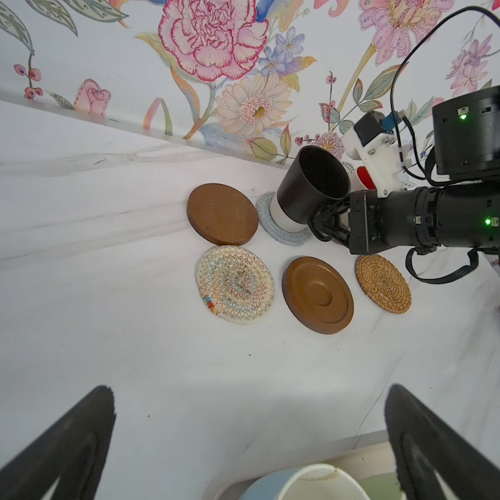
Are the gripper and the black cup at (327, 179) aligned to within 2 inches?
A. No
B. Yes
A
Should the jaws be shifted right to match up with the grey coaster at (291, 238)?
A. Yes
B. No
A
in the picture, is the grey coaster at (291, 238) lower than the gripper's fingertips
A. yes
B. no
B
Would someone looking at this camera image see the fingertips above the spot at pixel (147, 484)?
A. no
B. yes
B
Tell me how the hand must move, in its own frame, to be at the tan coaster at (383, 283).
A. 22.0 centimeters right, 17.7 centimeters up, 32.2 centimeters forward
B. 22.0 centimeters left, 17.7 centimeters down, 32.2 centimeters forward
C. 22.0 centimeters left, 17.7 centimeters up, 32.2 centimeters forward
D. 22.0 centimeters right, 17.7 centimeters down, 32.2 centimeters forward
D
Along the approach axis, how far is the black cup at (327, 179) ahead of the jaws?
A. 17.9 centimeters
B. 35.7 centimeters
B
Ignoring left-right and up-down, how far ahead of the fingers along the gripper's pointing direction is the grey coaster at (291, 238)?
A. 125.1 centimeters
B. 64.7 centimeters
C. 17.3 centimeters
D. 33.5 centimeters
D
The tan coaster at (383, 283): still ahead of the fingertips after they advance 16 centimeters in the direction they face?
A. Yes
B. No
A
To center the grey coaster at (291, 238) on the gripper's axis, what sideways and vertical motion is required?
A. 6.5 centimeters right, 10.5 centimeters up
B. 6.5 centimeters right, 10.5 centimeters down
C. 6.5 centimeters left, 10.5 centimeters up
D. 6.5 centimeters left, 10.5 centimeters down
B
